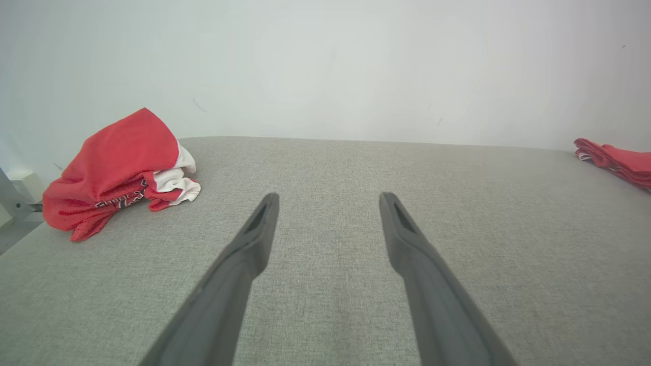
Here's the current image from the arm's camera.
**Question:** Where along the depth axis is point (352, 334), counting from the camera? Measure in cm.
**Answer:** 17.1 centimeters

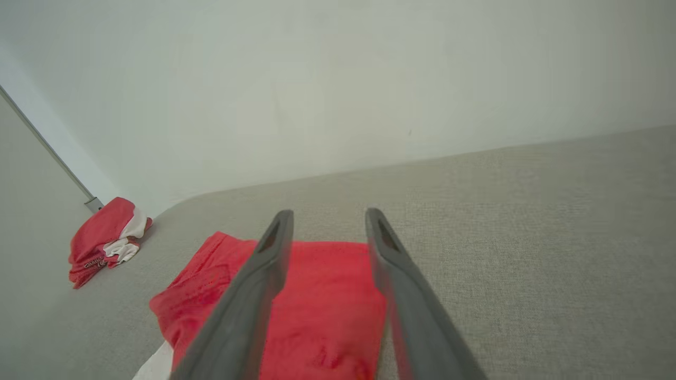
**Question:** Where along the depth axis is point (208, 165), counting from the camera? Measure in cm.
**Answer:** 75.4 centimeters

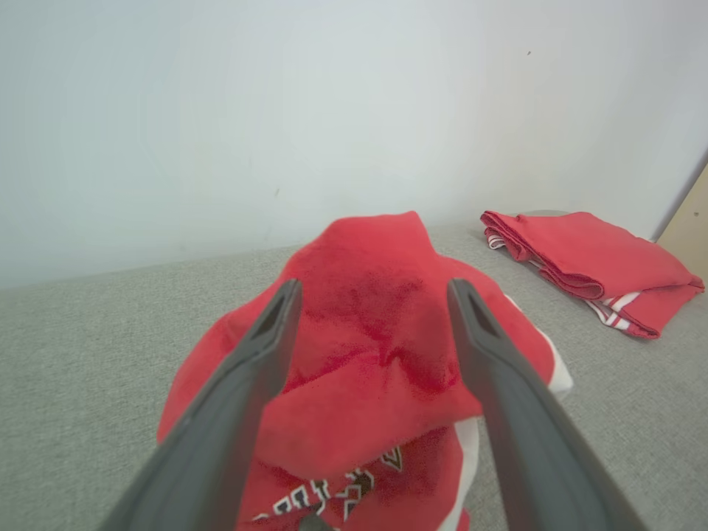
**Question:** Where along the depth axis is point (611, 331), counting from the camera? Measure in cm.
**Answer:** 29.7 centimeters

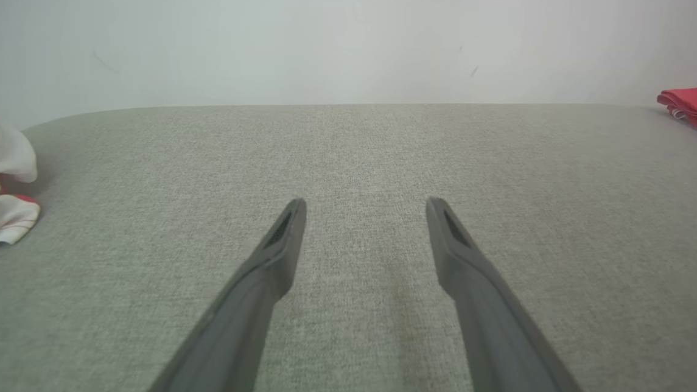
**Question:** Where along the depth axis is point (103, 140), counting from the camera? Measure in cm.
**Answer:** 26.5 centimeters

